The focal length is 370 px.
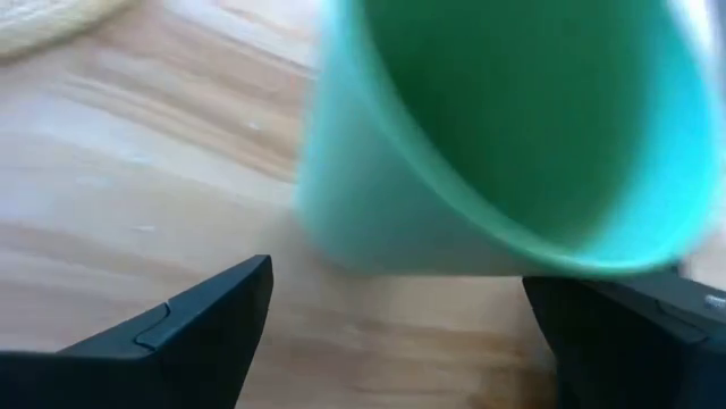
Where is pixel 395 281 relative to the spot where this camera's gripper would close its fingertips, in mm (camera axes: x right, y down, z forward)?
(1, 17, 63)

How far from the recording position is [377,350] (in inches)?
6.33

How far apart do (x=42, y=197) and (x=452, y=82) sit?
6.03 inches

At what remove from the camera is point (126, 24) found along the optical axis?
16.2 centimetres

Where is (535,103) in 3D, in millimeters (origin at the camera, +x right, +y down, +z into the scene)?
(47, -29, 104)

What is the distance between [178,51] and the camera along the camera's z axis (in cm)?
16.8

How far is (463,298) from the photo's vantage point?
18.2cm

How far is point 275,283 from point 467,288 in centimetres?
9.4

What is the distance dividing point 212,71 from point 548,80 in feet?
0.473

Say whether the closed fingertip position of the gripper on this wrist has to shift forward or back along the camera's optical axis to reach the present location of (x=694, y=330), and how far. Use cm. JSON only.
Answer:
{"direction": "back", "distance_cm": 4.6}

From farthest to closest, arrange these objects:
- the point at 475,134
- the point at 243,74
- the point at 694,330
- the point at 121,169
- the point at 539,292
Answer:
the point at 243,74
the point at 121,169
the point at 475,134
the point at 539,292
the point at 694,330

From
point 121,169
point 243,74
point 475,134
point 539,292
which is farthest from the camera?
point 243,74

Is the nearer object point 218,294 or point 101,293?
point 218,294

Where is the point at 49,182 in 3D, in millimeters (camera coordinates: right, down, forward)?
(-121, -8, 138)

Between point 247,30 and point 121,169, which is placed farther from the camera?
point 247,30

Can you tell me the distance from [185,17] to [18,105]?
3.03 inches

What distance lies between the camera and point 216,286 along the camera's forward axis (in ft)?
0.265

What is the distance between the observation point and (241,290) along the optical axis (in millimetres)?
84

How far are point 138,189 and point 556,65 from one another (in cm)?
15.4

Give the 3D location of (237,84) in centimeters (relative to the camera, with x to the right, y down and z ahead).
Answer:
(-6.3, -5.7, 17.3)

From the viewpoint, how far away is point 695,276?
0.217 metres

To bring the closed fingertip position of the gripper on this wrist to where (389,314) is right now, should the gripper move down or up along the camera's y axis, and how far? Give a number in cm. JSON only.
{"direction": "down", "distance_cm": 3.1}

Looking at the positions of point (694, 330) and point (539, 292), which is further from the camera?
point (539, 292)

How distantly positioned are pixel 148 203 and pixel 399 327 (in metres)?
0.119

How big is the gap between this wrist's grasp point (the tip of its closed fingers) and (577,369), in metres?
0.049

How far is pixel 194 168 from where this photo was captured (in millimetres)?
157

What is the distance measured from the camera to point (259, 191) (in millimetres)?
163
